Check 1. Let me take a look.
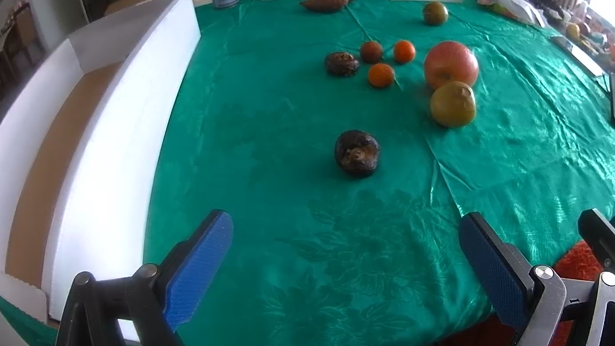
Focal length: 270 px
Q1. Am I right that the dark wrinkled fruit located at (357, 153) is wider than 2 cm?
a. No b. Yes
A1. b

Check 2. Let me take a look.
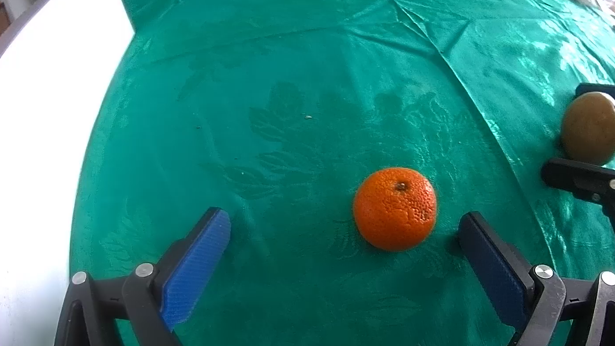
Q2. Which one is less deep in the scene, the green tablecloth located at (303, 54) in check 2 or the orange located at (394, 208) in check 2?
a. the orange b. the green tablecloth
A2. a

